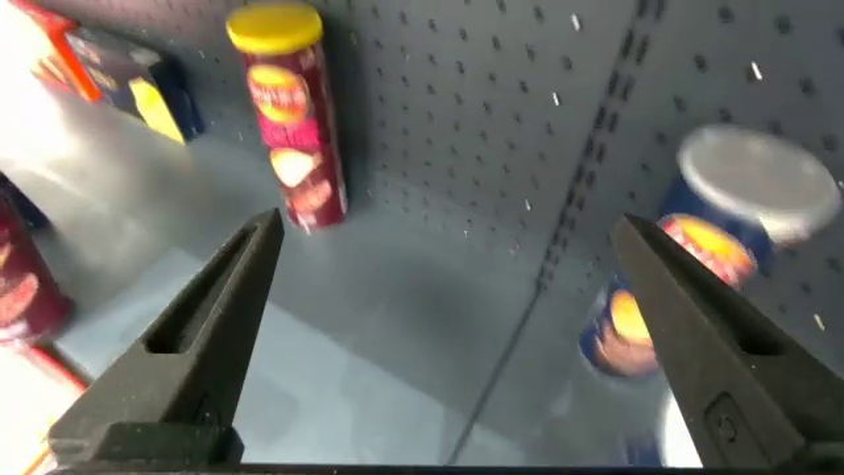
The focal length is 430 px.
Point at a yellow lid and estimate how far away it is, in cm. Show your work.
Location: (273, 28)
Edges: (227, 28), (322, 28)
Apparent size = 322 - 227 = 95 px
Real size ≈ 6.9 cm
Distance from the camera = focal length * real size / apparent size = 430 * 6.9 / 95 = 31.2 cm
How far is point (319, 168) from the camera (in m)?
0.395
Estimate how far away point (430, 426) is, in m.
0.335
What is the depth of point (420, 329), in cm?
38.6
